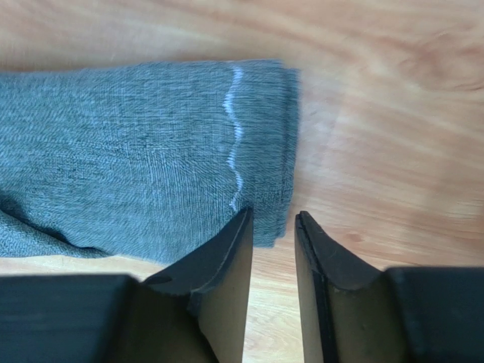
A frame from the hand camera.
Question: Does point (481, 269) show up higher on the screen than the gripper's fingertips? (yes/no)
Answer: No.

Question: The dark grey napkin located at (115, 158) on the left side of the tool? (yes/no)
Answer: Yes.

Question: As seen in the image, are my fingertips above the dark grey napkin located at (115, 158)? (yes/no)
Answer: No.

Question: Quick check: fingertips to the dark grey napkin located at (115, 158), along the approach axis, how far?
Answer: 2.3 centimetres.

